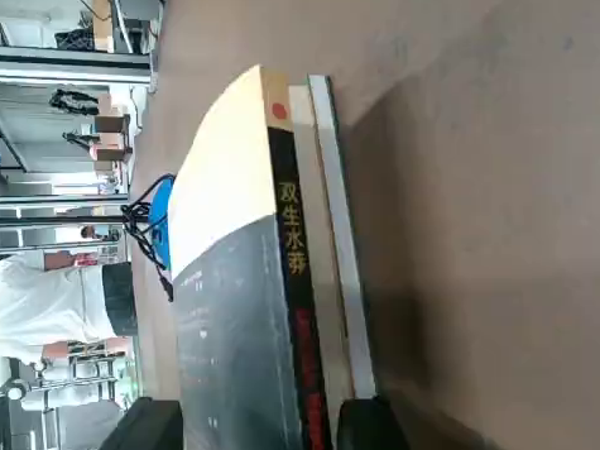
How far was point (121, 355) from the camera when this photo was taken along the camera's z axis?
11.885 ft

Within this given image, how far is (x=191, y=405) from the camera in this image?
0.755ft

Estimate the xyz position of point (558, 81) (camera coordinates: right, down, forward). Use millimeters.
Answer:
(57, -32, 111)

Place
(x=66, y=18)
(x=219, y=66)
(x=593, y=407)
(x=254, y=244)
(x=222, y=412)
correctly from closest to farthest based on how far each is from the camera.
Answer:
1. (x=593, y=407)
2. (x=254, y=244)
3. (x=222, y=412)
4. (x=219, y=66)
5. (x=66, y=18)

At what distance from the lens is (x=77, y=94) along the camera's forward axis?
2651mm

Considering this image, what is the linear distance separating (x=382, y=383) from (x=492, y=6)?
0.429ft

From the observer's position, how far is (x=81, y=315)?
221.5cm

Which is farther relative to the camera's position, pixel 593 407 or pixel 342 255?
pixel 342 255

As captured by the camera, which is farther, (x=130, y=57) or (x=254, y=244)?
(x=130, y=57)

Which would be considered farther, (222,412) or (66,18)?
(66,18)

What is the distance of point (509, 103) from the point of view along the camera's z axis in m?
0.124

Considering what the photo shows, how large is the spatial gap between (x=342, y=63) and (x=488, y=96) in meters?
0.086

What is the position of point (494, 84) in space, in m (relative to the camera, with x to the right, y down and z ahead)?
(0.050, -0.036, 0.129)

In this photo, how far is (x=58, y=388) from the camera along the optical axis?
3.272m

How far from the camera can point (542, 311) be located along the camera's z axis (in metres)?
0.116

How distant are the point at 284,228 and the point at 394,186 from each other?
47 mm

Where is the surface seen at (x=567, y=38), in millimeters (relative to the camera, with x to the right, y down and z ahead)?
(58, -40, 109)

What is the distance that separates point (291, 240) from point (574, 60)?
84mm

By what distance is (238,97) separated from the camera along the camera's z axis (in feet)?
0.549

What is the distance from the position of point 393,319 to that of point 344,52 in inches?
4.29

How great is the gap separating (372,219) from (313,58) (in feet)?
0.290

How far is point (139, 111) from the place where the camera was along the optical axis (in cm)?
118.0

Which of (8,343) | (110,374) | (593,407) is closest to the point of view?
(593,407)
